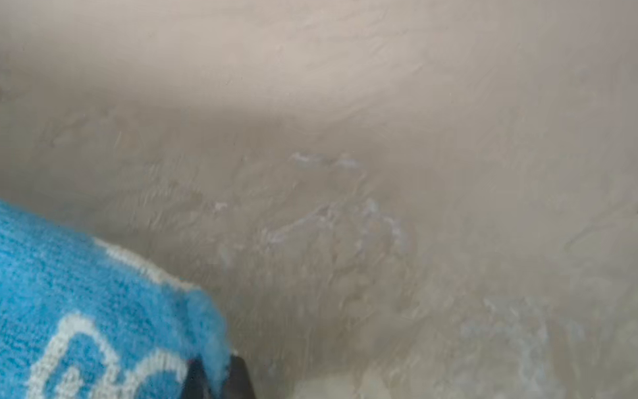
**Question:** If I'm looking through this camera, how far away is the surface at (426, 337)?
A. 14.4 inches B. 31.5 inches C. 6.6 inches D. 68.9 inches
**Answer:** C

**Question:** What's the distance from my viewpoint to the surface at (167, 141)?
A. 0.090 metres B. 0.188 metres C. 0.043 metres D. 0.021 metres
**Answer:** B

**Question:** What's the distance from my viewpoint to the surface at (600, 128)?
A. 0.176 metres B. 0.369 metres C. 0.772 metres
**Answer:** A

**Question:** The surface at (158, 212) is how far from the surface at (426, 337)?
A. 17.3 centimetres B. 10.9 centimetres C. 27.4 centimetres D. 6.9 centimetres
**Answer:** B

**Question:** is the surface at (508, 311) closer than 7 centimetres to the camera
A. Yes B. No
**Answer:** B

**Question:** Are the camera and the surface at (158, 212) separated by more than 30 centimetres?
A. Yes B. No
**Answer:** B

